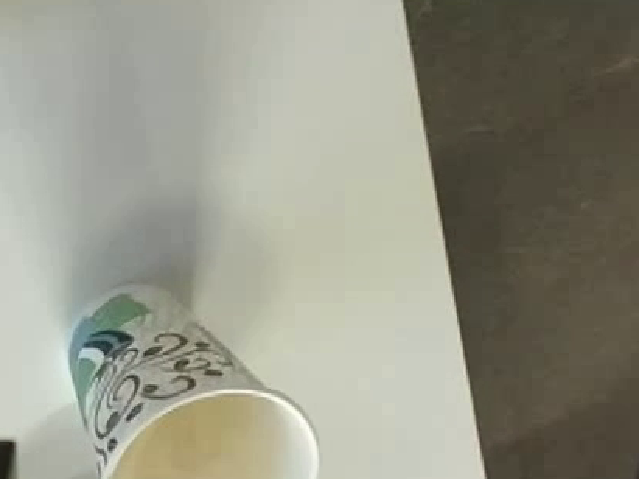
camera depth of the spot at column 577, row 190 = 63.3 inches
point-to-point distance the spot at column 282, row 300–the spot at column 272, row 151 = 3.0 inches
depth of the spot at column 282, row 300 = 21.2 inches
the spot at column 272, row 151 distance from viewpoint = 19.8 inches
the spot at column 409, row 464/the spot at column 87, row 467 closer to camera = the spot at column 87, row 467
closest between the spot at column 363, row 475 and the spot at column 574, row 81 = the spot at column 363, row 475
